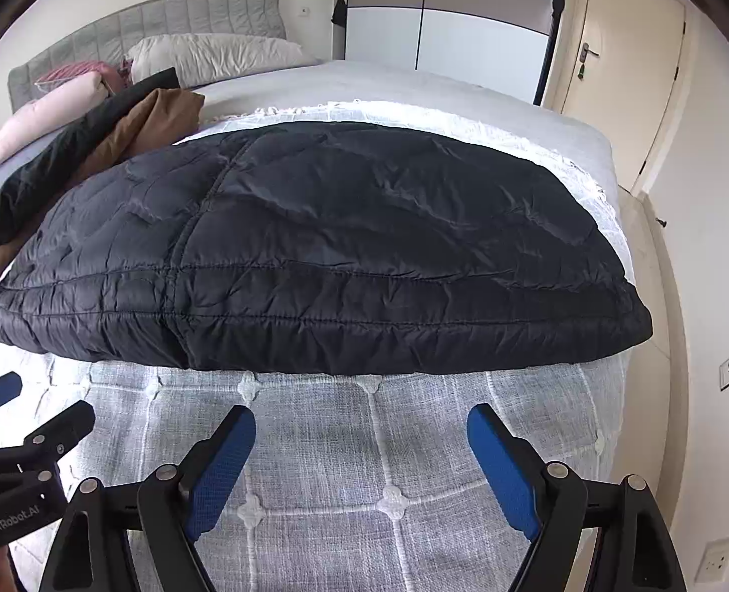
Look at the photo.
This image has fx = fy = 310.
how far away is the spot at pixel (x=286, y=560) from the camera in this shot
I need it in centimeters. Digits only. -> 9.5
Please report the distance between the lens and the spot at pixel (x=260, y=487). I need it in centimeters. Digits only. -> 11.9
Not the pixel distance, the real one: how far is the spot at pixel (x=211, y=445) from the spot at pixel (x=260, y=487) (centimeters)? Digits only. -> 6.1
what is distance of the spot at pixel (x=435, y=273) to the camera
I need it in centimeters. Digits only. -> 14.3
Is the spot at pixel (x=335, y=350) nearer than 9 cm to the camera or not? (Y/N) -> N
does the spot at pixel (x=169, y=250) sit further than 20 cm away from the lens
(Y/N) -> N
